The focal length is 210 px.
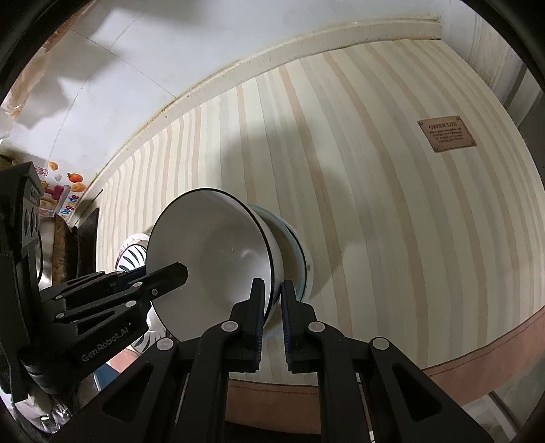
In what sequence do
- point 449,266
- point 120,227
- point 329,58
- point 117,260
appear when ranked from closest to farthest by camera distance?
point 449,266 → point 329,58 → point 117,260 → point 120,227

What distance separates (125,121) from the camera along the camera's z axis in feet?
1.09

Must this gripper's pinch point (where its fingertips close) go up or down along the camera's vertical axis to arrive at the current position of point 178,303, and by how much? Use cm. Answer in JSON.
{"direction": "down", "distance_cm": 2.3}

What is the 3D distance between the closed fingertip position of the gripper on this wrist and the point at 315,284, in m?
0.09

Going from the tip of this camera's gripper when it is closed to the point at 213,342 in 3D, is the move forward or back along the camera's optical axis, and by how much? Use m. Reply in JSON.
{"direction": "back", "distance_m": 0.064}

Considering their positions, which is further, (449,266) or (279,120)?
(279,120)

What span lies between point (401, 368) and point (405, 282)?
148 mm

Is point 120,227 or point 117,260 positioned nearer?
point 117,260

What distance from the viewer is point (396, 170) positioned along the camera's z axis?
0.19 metres

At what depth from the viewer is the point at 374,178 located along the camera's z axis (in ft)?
0.65

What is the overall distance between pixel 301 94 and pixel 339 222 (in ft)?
0.63

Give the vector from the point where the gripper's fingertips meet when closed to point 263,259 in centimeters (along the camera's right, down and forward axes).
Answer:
(-0.7, -1.4, 3.2)

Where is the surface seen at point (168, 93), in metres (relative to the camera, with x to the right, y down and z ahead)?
(-0.200, -0.265, 0.308)

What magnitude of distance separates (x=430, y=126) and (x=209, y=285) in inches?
11.85

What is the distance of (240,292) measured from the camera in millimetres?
170

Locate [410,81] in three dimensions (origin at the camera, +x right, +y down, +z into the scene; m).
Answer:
(0.196, -0.210, 0.189)

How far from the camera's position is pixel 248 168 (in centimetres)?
26.7

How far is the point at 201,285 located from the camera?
0.574ft

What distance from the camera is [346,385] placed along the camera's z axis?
4.5 centimetres

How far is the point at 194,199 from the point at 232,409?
29.0cm

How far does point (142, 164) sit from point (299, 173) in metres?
0.38

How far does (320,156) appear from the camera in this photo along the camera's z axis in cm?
22.9

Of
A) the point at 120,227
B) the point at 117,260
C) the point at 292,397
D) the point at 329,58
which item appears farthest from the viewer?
the point at 120,227

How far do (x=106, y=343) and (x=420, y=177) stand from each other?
285mm

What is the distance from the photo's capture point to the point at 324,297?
0.20 meters

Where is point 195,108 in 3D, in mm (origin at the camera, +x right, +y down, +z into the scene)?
(-151, -243, 349)
